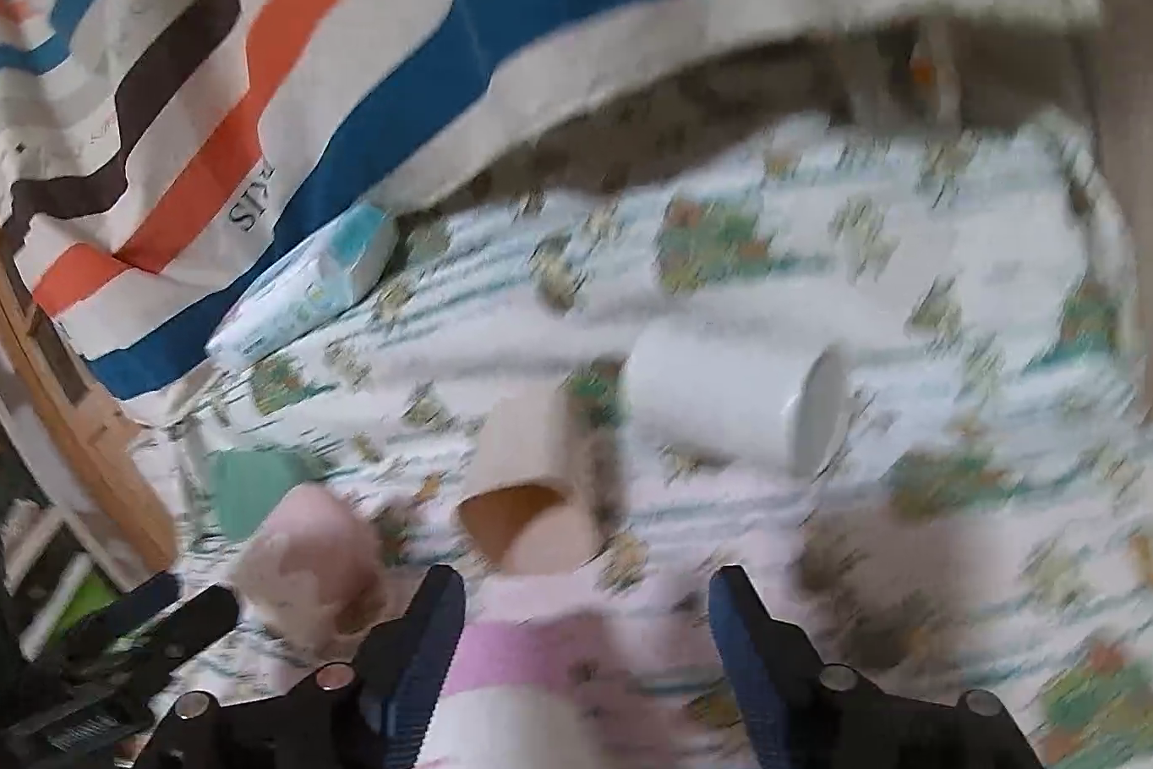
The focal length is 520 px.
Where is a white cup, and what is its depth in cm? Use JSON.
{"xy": [749, 398], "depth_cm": 25.1}
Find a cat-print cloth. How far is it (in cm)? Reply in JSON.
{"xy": [1002, 528], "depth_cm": 19.2}
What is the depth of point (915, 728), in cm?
6.0
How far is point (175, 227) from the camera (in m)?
0.38
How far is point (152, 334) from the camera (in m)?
0.41
